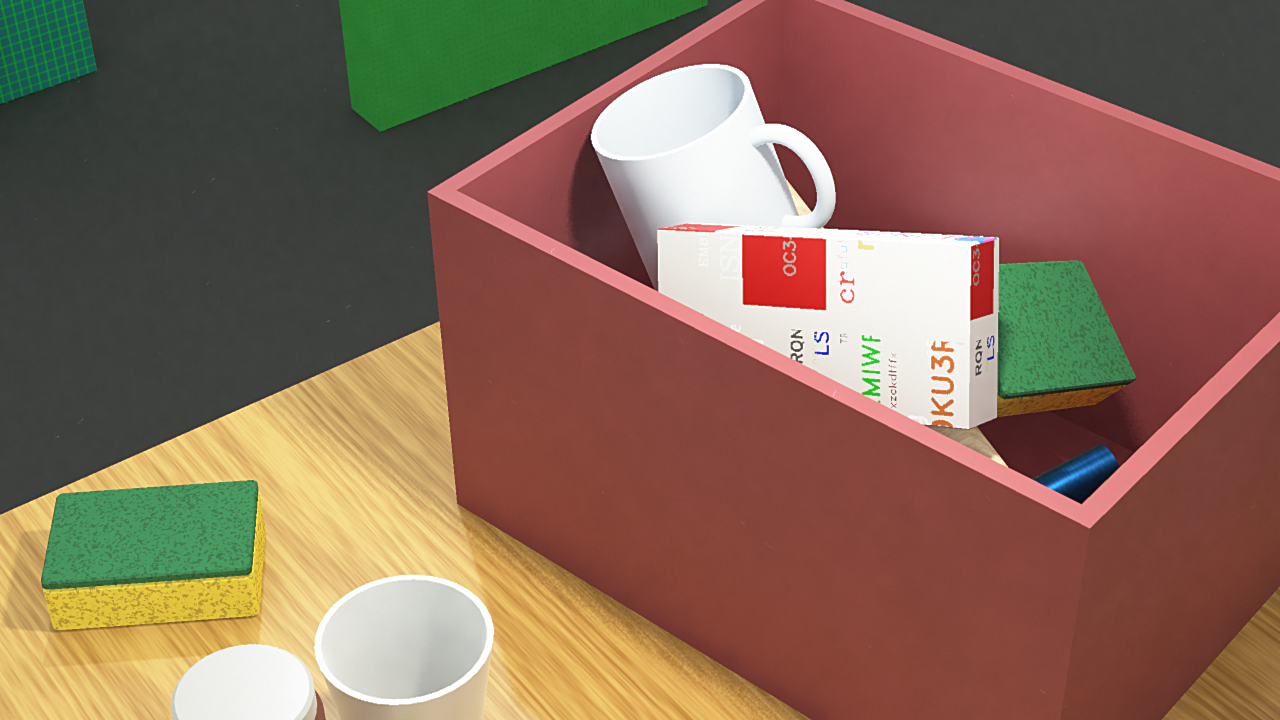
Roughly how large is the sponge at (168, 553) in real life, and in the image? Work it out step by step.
Actual span: about 11.8 cm
Endpoints: (44, 562), (263, 547)
Span in the image = sqrt((263 - 44)^2 + (562 - 547)^2) = 220 px
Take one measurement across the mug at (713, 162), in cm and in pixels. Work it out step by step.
Actual span: about 10.4 cm
Endpoints: (618, 203), (792, 129)
Span in the image = sqrt((792 - 618)^2 + (203 - 129)^2) = 189 px
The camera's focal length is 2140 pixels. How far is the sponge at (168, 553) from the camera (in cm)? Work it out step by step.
Distance = focal length * actual span / span in the image = 2140 * 11.8 / 220 = 114.8 cm
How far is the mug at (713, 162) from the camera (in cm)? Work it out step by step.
Distance = focal length * actual span / span in the image = 2140 * 10.4 / 189 = 117.8 cm
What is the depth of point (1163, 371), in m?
1.227
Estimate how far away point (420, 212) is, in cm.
291.6
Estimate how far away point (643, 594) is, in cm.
116.6
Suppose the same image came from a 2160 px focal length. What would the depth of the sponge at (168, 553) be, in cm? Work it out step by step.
Distance = focal length * actual span / span in the image = 2160 * 11.8 / 220 = 115.9 cm
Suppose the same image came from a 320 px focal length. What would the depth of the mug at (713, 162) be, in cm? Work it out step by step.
Distance = focal length * actual span / span in the image = 320 * 10.4 / 189 = 17.6 cm
